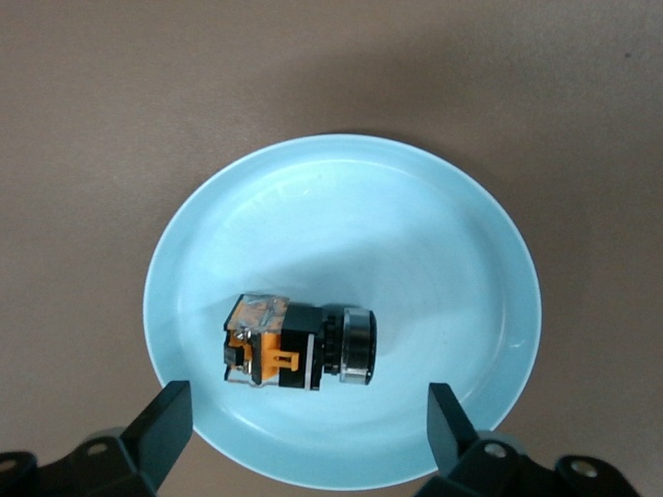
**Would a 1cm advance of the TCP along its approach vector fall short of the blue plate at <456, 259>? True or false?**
True.

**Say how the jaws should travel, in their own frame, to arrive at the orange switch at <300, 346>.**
Shift 0.4cm left, 2.2cm up and 0.8cm forward.

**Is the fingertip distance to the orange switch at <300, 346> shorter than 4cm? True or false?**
True.

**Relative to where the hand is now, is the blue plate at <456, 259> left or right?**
The blue plate at <456, 259>? right.

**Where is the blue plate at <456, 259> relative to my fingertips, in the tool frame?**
It's 6.7cm right, 5.7cm up and 2.8cm forward in the gripper's frame.

